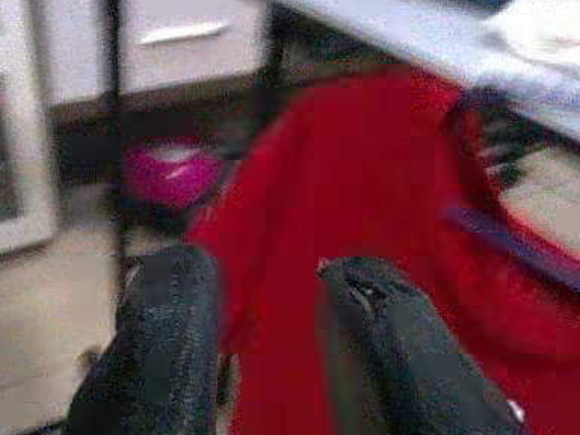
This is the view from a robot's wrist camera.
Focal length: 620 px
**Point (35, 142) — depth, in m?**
1.108 meters

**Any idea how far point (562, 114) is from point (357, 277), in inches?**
14.3 inches

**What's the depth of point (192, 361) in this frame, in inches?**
2.6 inches

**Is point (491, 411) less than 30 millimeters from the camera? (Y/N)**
N

